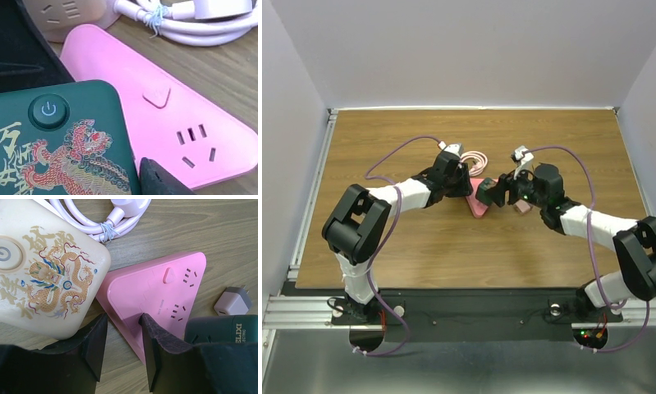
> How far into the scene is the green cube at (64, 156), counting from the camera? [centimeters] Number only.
13.7
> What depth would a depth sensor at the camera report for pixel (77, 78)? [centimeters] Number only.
24.2
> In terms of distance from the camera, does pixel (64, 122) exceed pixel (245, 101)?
No.
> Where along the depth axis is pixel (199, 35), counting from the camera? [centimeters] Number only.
27.7
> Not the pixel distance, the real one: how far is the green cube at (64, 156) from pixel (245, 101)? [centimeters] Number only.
16.0
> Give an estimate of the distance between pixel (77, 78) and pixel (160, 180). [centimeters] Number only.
13.4
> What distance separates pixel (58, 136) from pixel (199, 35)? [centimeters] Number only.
16.4
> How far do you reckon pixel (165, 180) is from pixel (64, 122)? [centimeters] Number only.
4.4
